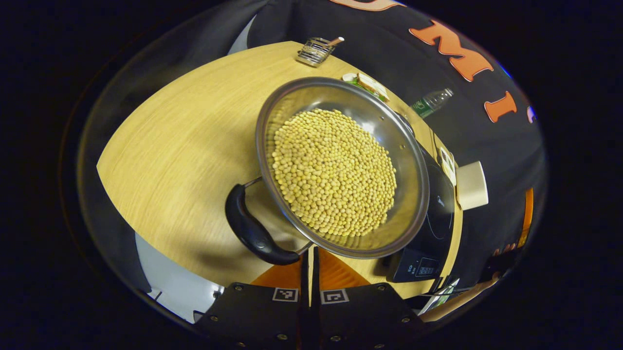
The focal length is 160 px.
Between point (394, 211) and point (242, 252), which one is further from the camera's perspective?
point (394, 211)

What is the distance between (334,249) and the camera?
10.7 cm

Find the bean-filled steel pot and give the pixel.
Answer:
(340, 165)

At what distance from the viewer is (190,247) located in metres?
0.116

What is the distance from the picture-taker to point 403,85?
483 mm

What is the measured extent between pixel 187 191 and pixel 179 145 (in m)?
0.072

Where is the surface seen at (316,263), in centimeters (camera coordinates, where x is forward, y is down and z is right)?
(10.5, 7.7, 0.4)

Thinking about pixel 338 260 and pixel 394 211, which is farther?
pixel 394 211

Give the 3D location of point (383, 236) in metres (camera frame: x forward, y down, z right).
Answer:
(0.165, 0.082, 0.090)

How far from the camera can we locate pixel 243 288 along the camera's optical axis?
6.2 centimetres

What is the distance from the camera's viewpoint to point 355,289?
0.064m

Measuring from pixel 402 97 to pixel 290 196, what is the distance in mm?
720

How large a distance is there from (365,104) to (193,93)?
298mm

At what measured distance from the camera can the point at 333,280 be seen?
81 millimetres

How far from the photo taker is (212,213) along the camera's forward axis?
14.4 centimetres

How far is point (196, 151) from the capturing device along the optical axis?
0.155 metres

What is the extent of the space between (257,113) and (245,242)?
8.10 inches

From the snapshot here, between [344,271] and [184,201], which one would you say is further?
[184,201]
